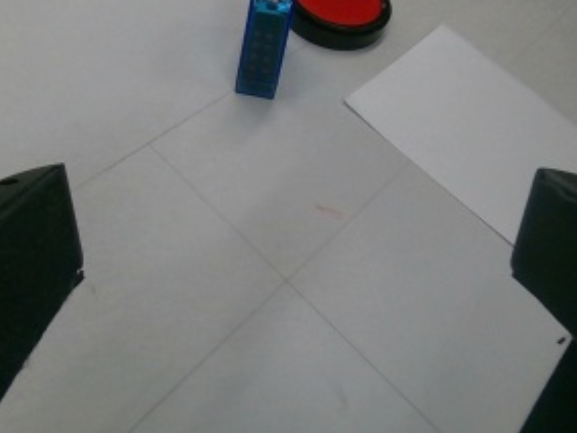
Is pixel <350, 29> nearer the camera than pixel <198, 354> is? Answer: No
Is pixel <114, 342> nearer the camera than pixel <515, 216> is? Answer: Yes
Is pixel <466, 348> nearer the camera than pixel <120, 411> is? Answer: No
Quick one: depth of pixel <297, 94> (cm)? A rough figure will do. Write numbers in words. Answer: Twenty-four centimetres
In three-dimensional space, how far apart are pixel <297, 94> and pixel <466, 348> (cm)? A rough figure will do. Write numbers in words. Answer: Fifteen centimetres
